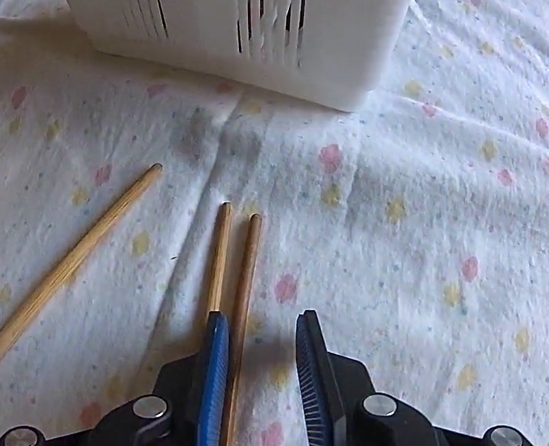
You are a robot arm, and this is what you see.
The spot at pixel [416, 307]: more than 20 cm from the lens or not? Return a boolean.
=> False
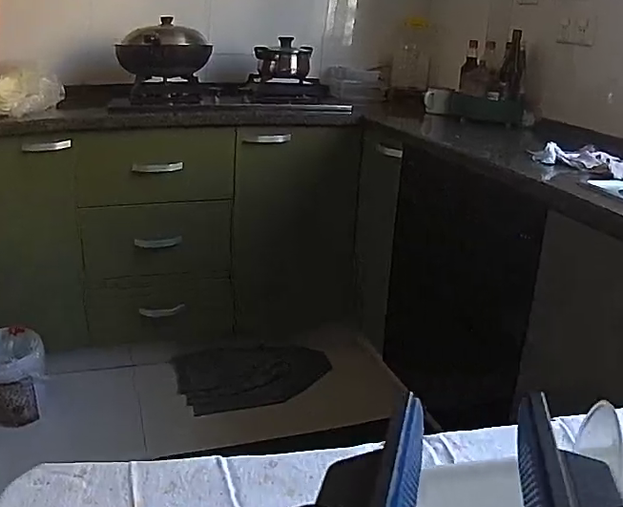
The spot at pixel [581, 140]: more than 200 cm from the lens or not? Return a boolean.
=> False
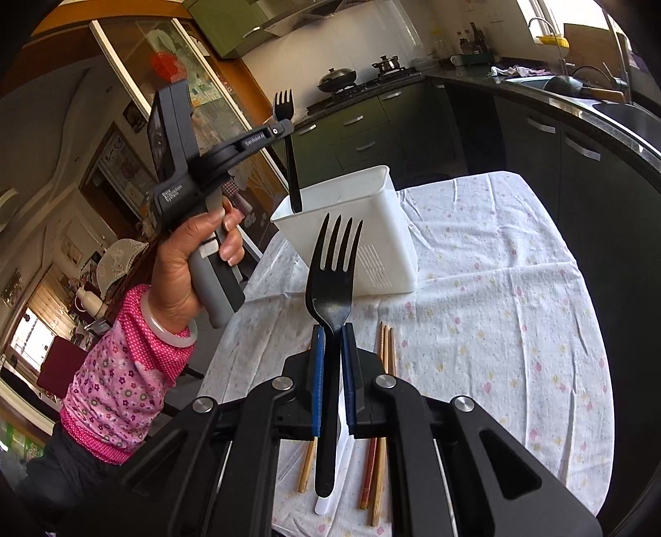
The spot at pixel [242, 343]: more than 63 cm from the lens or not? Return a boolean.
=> False
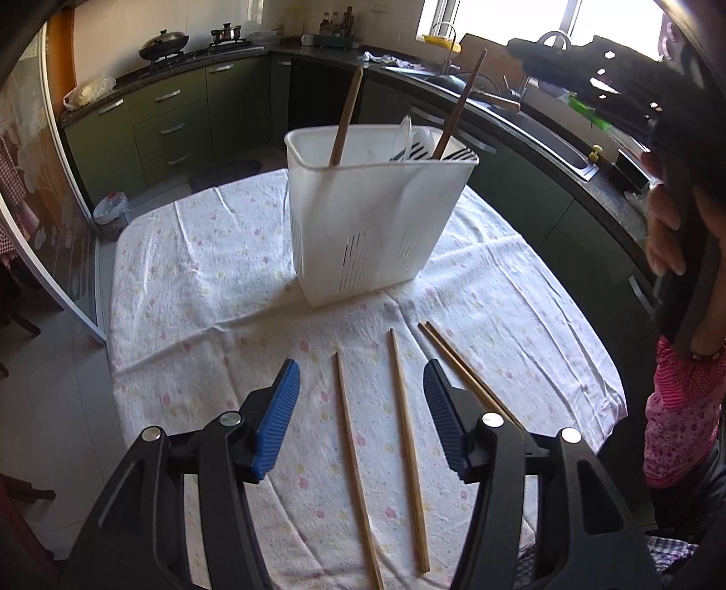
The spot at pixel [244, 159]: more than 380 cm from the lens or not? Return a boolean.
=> False
